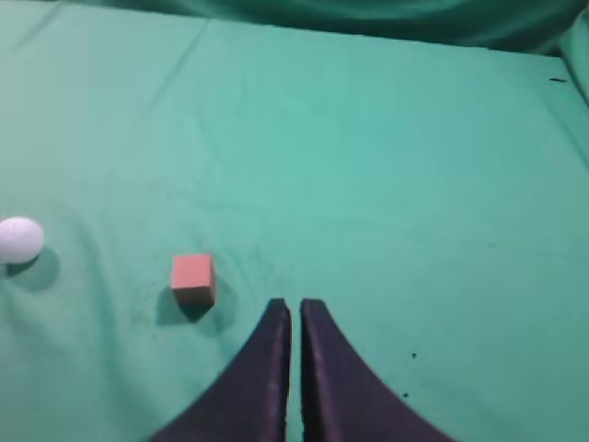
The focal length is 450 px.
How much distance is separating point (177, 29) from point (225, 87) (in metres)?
0.172

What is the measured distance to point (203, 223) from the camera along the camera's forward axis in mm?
429

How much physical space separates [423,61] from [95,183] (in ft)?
1.471

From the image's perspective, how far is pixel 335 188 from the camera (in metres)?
0.462

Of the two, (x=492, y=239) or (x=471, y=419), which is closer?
(x=471, y=419)

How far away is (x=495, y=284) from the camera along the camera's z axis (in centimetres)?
38.9

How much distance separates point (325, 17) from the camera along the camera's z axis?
694mm

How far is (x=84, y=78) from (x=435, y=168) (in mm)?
450

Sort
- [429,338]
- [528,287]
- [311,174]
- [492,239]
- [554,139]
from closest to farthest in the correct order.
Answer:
[429,338] → [528,287] → [492,239] → [311,174] → [554,139]

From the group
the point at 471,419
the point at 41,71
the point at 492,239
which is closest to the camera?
the point at 471,419

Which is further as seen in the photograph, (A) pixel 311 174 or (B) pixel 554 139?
(B) pixel 554 139

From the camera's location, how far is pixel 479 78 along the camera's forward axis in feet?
1.965

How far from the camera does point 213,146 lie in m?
0.501

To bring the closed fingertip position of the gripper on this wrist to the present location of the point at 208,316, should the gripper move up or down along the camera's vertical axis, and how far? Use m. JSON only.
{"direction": "down", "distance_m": 0.065}

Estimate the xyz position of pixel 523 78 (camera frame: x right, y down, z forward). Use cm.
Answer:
(29.8, -16.5, 59.9)

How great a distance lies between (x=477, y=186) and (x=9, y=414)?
445 mm

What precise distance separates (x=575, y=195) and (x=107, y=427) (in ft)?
1.528

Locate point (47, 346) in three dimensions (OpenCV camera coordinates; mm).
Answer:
(-190, 108, 347)

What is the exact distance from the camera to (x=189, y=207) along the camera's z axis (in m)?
0.441

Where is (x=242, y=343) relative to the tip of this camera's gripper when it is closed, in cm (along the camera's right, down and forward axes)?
(-4.1, 8.2, 22.9)

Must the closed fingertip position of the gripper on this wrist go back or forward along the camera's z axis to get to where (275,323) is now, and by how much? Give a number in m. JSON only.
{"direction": "back", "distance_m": 0.020}

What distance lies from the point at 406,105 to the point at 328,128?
0.356 feet

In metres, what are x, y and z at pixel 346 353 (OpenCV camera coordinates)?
(0.010, 0.029, 0.089)

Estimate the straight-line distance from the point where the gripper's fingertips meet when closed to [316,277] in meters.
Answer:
0.273

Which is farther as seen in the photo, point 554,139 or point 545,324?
point 554,139

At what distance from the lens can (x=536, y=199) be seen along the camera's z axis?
0.455m

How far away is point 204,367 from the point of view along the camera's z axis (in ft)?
1.105
